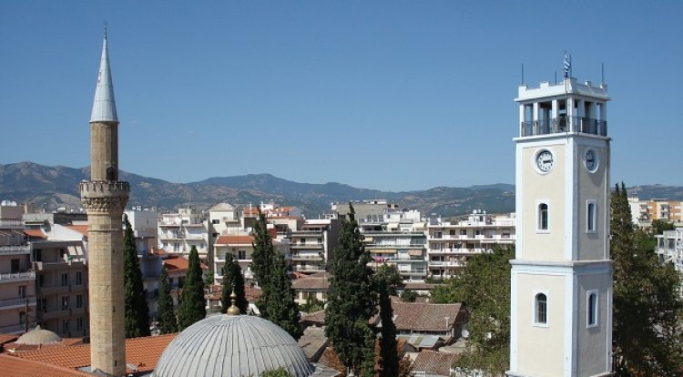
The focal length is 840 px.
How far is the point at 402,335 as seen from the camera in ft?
176

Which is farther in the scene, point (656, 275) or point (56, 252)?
point (56, 252)

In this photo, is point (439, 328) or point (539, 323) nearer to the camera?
point (539, 323)

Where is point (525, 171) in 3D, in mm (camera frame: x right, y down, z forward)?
(5964, -545, 27188)

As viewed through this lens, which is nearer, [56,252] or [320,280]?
[56,252]

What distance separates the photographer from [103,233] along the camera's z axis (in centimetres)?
3009

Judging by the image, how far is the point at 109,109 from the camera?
100 feet

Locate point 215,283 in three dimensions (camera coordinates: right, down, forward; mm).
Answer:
(-11908, 8985, 79375)

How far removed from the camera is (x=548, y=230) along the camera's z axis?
2645 centimetres

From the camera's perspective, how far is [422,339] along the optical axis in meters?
52.4

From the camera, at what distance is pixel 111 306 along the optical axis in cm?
2975

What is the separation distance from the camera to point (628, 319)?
30016mm

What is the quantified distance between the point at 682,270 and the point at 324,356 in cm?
4361

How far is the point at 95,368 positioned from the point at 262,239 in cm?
1555

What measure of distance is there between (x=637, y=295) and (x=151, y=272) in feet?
121

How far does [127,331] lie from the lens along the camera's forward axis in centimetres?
3978

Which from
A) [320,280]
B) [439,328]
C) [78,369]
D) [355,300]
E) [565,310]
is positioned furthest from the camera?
[320,280]

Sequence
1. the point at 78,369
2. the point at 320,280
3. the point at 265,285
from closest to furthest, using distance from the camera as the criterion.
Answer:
the point at 78,369, the point at 265,285, the point at 320,280

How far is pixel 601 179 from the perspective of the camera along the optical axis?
27109 millimetres

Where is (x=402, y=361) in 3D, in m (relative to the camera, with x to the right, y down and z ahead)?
(2.95, 8.40, 40.91)

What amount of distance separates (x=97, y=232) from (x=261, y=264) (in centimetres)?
1497

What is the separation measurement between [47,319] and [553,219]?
30.9m

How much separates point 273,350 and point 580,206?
1048 cm
